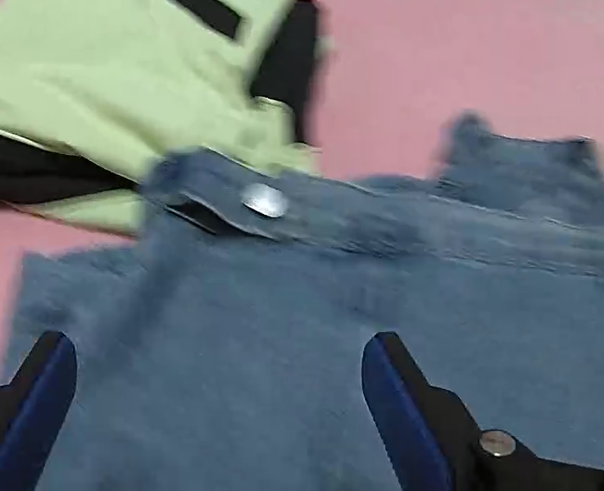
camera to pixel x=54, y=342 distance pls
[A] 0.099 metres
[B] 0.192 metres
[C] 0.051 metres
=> A
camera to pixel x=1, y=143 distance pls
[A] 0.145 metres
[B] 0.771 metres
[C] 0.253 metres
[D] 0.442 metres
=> C
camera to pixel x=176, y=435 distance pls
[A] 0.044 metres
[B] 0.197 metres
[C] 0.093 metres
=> B
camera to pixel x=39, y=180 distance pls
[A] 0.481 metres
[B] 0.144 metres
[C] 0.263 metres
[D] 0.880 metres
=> C
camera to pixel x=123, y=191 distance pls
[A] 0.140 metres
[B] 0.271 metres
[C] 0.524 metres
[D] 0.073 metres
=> B
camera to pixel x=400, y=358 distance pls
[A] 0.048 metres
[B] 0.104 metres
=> B
